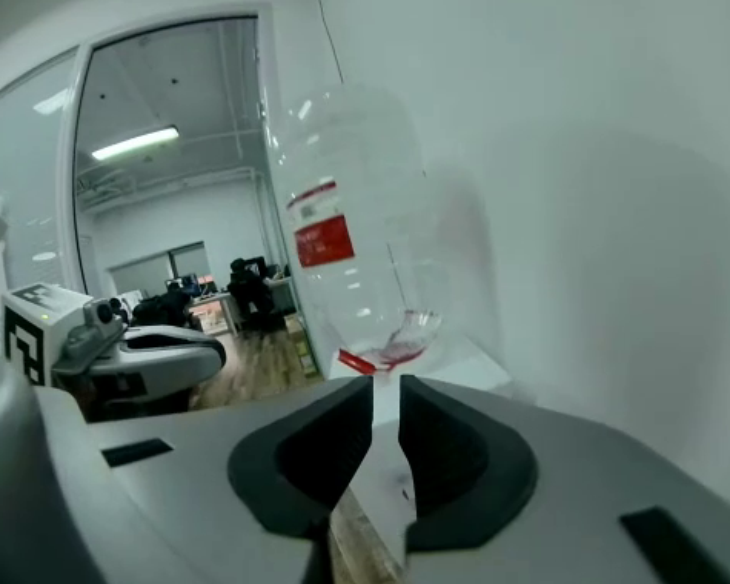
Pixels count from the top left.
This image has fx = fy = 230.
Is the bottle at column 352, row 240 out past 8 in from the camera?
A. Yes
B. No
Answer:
A
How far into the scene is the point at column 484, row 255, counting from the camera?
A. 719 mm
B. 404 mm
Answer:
B
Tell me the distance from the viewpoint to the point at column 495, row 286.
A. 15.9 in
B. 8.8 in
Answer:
A
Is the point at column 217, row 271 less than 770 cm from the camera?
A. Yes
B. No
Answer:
A
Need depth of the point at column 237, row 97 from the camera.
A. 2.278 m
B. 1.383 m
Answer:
A
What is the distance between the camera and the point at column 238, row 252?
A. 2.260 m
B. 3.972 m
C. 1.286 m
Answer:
B
